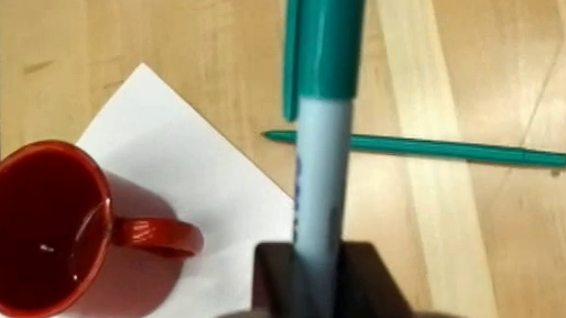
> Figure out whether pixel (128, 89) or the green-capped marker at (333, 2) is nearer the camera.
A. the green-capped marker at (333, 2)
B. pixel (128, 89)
A. the green-capped marker at (333, 2)
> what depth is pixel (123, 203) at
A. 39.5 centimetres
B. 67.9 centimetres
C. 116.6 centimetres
A. 39.5 centimetres
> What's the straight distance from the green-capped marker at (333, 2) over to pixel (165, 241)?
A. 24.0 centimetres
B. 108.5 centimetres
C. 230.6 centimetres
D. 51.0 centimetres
A. 24.0 centimetres
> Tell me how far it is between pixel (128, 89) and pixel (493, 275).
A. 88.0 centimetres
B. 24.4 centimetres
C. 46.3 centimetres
B. 24.4 centimetres
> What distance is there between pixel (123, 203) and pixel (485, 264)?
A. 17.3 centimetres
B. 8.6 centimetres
A. 17.3 centimetres
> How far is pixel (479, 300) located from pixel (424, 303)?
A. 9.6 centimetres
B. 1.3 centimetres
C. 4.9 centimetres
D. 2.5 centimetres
D. 2.5 centimetres
